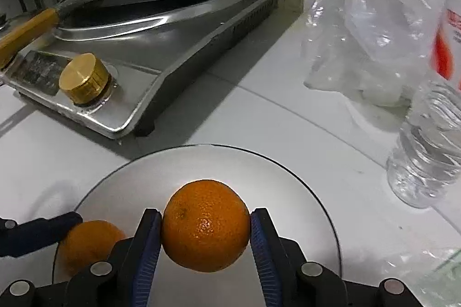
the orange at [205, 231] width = 0.036m
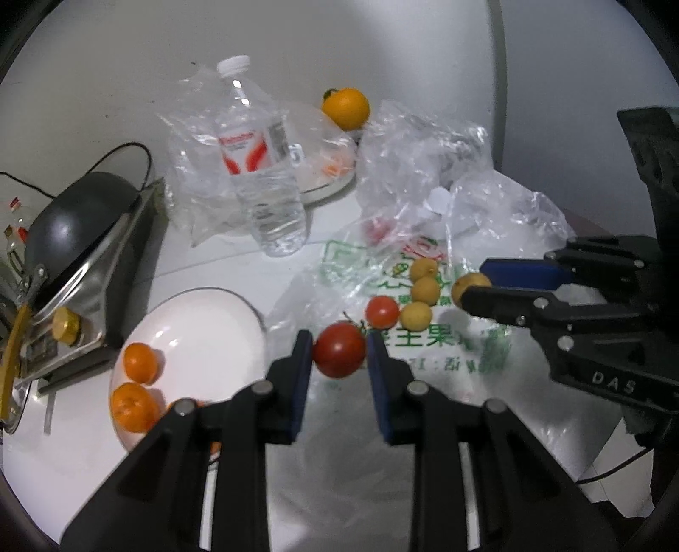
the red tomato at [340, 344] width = 0.025m
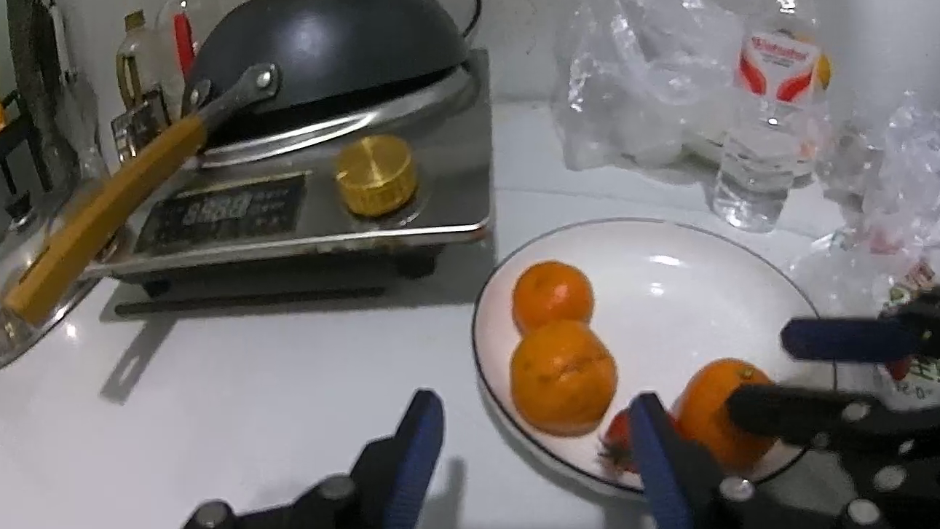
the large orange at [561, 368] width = 0.041m
